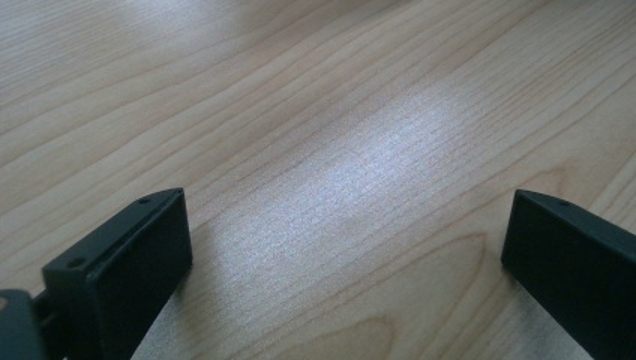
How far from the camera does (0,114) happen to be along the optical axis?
122 millimetres

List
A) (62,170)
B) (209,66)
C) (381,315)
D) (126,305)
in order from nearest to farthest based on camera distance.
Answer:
(126,305) < (381,315) < (62,170) < (209,66)

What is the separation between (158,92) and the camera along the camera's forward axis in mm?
126

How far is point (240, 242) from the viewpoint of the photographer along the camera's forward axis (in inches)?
3.96

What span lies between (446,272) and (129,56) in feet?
0.48

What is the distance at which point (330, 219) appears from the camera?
4.08 inches

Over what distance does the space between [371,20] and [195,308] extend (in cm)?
13.3

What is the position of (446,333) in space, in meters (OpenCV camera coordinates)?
(0.035, 0.042, 0.089)

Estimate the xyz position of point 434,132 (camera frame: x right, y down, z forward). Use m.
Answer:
(0.042, -0.017, 0.118)

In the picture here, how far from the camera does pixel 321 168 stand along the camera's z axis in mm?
112

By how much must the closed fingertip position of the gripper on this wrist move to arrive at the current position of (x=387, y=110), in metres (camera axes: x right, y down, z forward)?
(0.017, -0.034, 0.009)

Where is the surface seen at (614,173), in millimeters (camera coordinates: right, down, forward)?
(101, -2, 110)

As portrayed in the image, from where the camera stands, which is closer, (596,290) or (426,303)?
(596,290)

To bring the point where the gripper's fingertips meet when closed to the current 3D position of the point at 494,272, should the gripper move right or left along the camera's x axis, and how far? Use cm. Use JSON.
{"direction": "right", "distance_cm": 4.2}

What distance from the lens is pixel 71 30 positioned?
14.2 cm

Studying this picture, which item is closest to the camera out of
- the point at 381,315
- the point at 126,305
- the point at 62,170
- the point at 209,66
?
the point at 126,305

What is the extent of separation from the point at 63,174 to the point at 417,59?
139 millimetres

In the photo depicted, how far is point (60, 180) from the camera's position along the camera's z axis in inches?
4.32

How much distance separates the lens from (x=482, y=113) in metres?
0.12

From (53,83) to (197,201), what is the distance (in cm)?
8.3

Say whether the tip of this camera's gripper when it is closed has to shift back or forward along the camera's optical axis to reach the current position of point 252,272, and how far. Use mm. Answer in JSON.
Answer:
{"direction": "back", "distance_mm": 17}

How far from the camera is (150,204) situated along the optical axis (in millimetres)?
75

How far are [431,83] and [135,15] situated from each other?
5.25 inches

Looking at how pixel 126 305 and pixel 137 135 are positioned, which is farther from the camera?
pixel 137 135

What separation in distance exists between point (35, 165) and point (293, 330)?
105mm

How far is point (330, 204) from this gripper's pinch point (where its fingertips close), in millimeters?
10

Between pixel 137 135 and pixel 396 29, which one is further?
pixel 396 29
